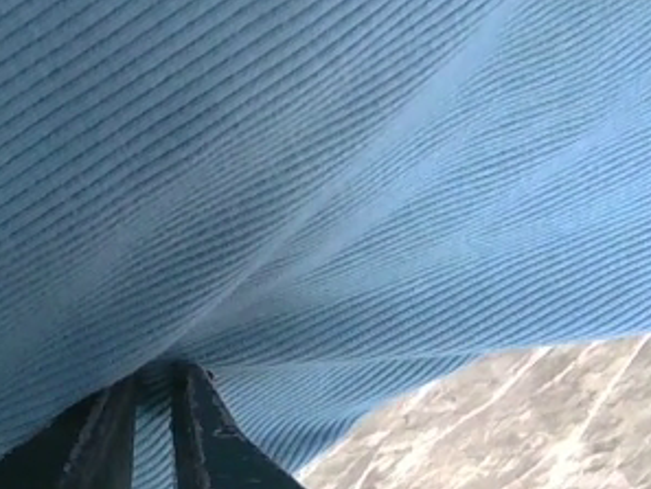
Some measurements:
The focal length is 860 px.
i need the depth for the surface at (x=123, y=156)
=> 10.1cm or so.
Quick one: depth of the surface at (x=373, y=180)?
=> Maybe 12.6cm.
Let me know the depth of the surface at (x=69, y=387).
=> The surface at (x=69, y=387) sits about 12.3cm away.
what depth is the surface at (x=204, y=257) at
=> Looks like 11.5cm.
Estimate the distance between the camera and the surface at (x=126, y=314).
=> The surface at (x=126, y=314) sits about 11.5cm away.
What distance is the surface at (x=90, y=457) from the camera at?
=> Around 9.7cm.
